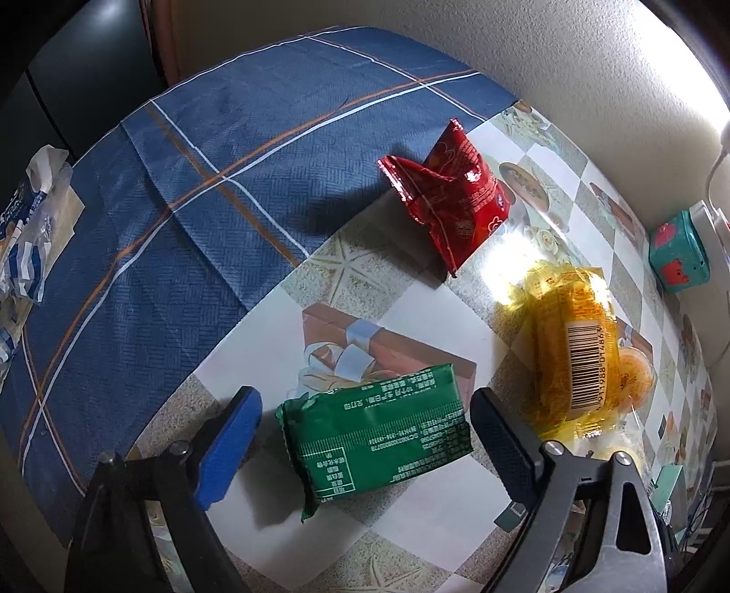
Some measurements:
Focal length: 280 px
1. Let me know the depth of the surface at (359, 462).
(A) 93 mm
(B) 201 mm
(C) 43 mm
A
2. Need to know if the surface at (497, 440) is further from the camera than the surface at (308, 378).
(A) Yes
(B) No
B
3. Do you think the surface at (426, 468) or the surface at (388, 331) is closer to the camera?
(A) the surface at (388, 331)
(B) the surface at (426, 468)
B
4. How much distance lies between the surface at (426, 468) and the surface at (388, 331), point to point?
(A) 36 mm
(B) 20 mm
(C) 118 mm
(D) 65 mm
D
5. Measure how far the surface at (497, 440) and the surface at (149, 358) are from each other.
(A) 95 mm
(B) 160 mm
B
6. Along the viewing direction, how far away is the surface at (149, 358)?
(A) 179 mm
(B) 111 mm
B
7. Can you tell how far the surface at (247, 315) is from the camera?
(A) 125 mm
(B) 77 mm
A
